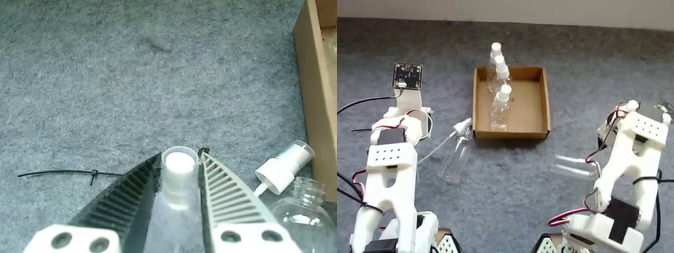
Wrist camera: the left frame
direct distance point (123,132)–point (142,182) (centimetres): 11.5
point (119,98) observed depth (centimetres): 23.1
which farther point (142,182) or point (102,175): point (102,175)
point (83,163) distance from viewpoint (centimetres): 22.0
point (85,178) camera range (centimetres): 21.6
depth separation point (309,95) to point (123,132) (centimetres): 3.5
